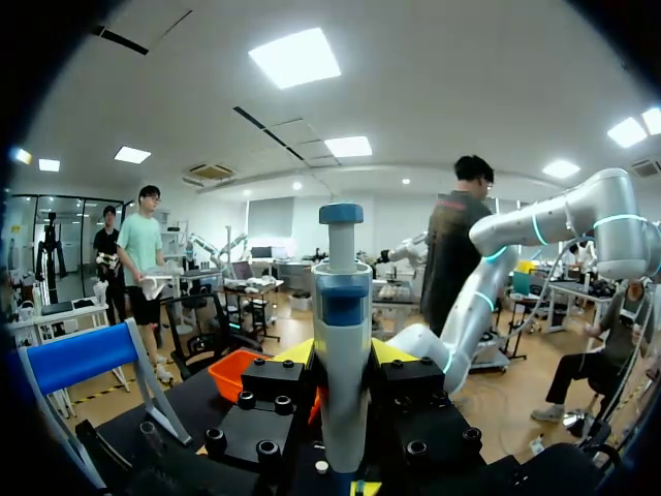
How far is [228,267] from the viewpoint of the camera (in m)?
2.739

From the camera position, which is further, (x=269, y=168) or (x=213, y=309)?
(x=269, y=168)

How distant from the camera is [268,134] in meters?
2.431

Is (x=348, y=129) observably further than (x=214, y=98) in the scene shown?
Yes

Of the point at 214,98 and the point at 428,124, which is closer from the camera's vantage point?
the point at 214,98

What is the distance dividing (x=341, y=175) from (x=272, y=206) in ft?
8.222

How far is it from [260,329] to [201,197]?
152.91 inches

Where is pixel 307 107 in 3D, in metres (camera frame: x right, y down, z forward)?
(-0.362, -1.617, 1.929)

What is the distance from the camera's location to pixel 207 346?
1198 mm

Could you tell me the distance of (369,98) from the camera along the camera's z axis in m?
1.754

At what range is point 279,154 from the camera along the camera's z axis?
3.102 metres

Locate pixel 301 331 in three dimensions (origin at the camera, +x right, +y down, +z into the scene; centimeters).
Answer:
(-54.6, 98.9, 285.7)

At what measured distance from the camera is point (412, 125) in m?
2.193

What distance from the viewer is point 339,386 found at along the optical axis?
0.091 m

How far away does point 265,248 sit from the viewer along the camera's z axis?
5.573m

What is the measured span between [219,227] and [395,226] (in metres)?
4.481

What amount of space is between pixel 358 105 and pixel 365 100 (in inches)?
4.35

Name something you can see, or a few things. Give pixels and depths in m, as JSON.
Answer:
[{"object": "pipette", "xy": [341, 362], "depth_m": 0.090}]
